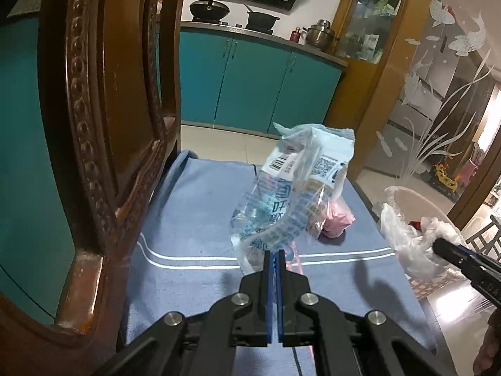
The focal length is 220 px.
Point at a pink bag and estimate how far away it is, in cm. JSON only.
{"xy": [340, 217], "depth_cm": 29.5}
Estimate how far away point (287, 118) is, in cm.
160.0
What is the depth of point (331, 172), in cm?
12.2
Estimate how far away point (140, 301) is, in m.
0.17
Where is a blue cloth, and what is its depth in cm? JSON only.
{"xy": [172, 274], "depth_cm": 22.0}
